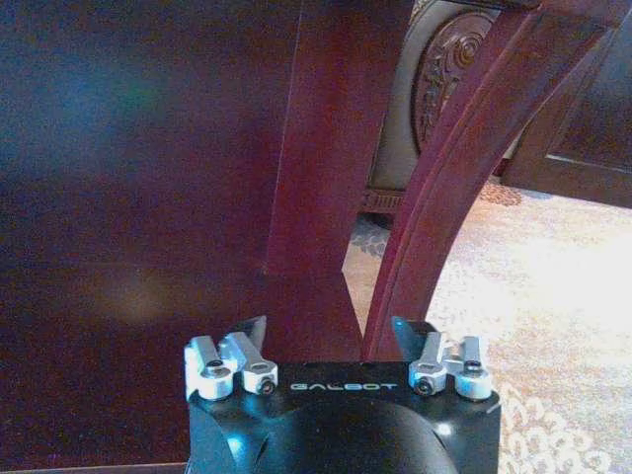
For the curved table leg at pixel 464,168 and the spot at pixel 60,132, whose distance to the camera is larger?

the spot at pixel 60,132

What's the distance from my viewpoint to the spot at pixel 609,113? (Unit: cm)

about 160.5 cm

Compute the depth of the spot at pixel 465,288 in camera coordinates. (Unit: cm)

about 107.3 cm

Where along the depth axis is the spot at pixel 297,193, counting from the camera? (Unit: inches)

about 29.8 in

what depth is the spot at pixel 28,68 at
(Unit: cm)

about 57.5 cm

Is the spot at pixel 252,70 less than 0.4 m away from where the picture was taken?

no

